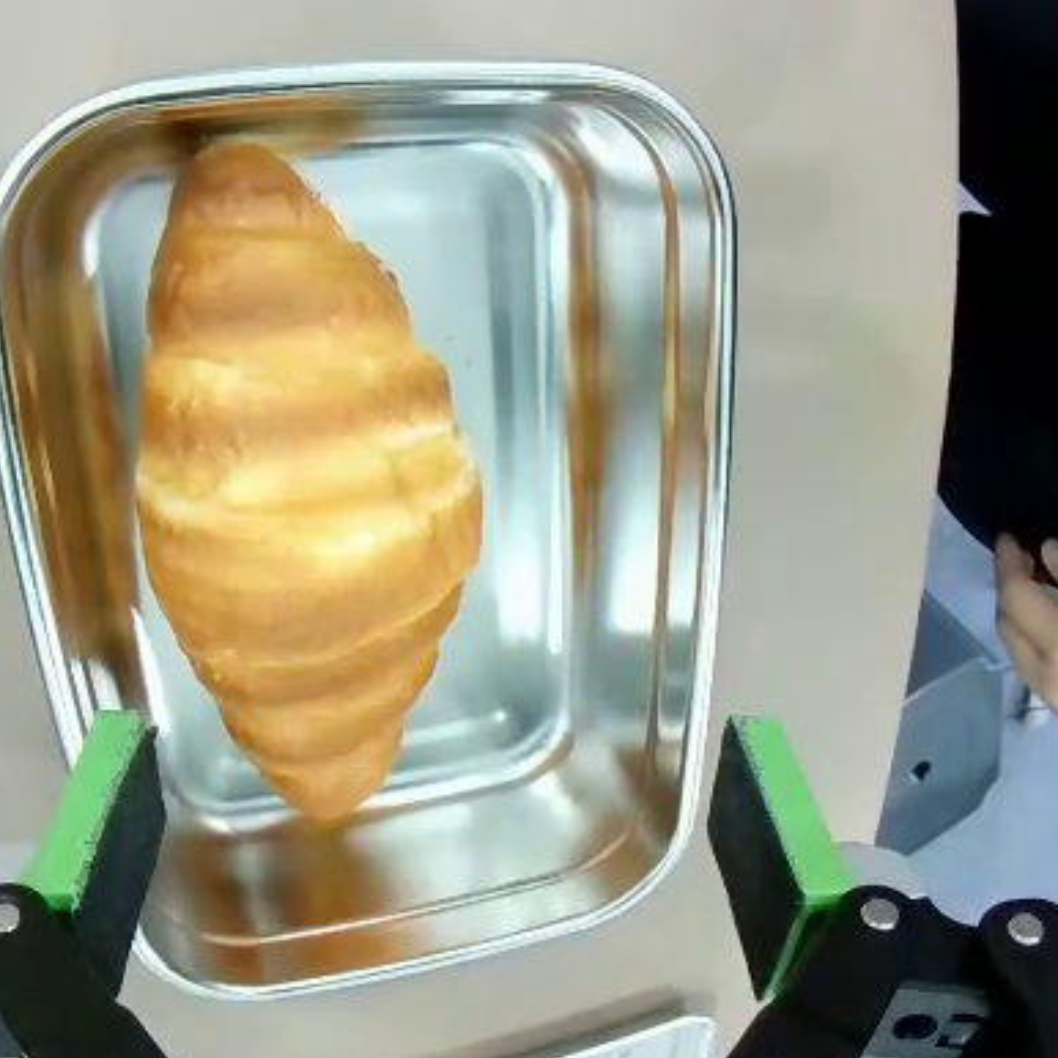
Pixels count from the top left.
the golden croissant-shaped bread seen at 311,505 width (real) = 6.4 centimeters
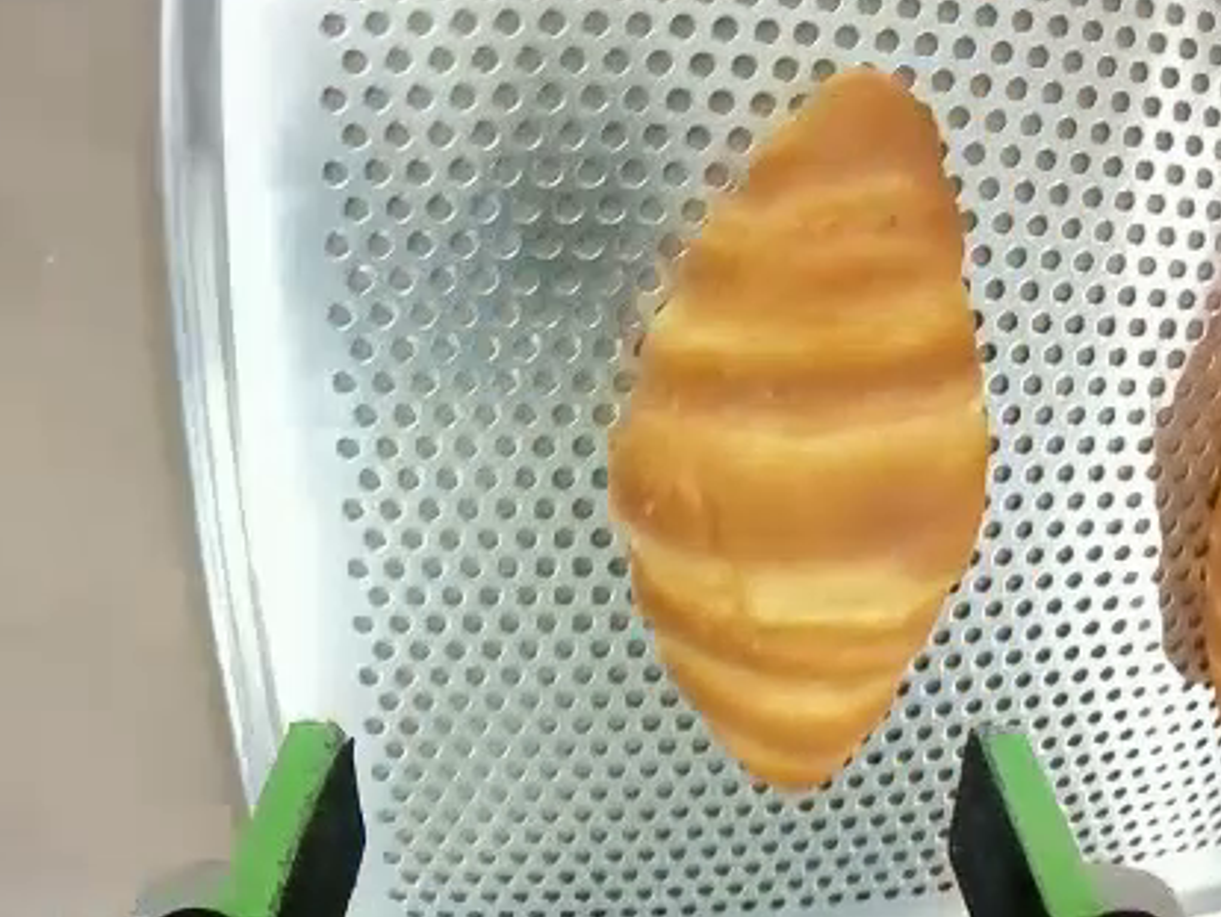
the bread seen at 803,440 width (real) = 6.4 centimeters
